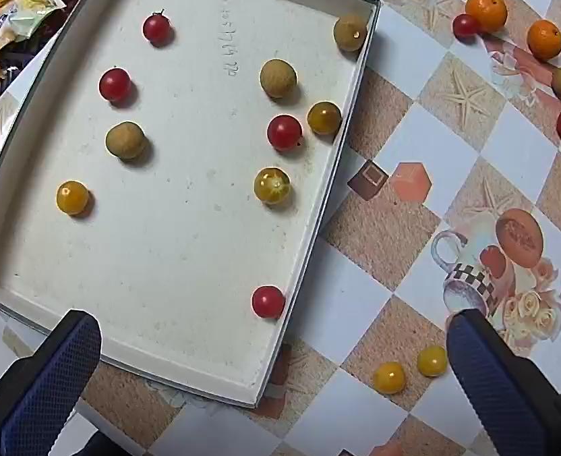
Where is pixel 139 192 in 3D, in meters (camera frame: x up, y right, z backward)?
(0.022, -0.092, -0.261)

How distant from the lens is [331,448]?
0.841ft

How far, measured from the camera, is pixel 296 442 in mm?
254

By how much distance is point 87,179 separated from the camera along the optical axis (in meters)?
0.258

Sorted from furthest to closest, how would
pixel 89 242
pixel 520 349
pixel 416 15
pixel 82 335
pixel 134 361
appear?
pixel 416 15
pixel 520 349
pixel 89 242
pixel 134 361
pixel 82 335

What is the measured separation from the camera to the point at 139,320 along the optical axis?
0.253 m

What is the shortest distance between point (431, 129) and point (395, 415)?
0.211m

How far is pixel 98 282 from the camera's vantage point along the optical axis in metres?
0.252

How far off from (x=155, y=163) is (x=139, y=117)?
36 mm

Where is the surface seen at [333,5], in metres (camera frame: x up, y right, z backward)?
(0.169, 0.041, -0.283)

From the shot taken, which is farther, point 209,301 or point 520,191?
point 520,191

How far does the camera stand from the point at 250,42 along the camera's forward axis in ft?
0.924

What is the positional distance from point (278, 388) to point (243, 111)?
0.188 metres

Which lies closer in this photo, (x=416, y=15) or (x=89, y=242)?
(x=89, y=242)

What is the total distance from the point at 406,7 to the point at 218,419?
13.75 inches

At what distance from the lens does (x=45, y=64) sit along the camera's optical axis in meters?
0.235

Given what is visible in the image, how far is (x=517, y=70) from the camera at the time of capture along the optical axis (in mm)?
307

